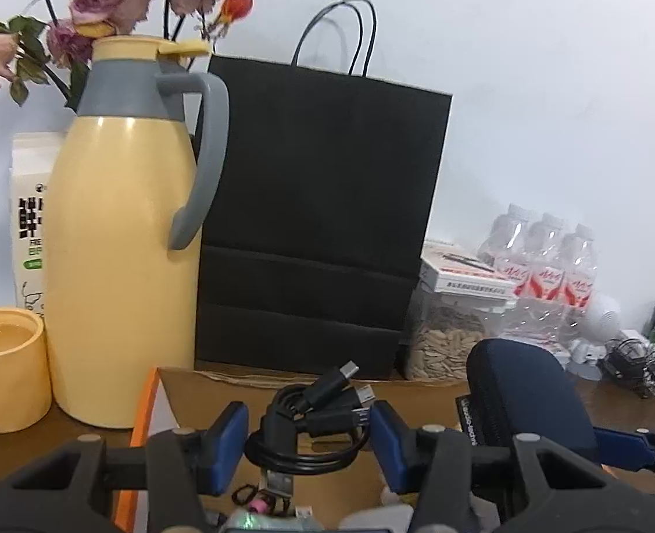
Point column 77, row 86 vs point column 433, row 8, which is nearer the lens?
Point column 77, row 86
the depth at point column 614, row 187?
~588 mm
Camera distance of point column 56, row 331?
~301 mm
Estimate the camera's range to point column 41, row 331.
~304 mm
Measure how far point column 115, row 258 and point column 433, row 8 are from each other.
~496 mm
